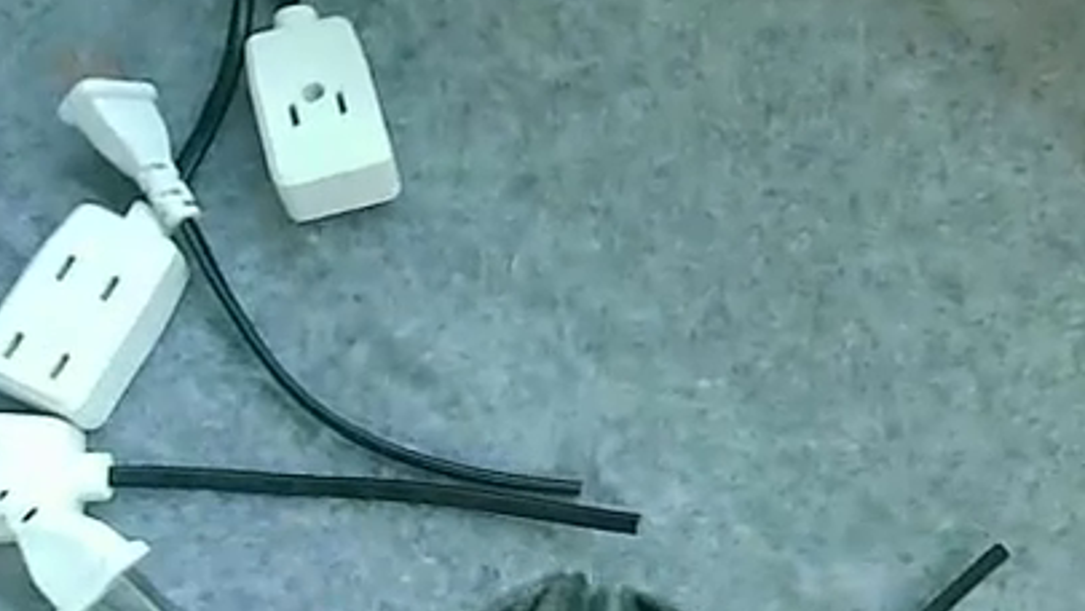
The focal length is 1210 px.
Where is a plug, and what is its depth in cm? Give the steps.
Location: (309, 71)
Opposite edges: (289, 6), (344, 211)
Apparent size = sqrt((344 - 289)**2 + (211 - 6)**2) = 212 px
Real size ~ 6.1 cm
Distance from the camera = focal length * real size / apparent size = 1210 * 6.1 / 212 = 34.8 cm
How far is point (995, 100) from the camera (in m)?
0.355
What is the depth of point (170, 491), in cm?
30.6
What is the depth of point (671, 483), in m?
0.318
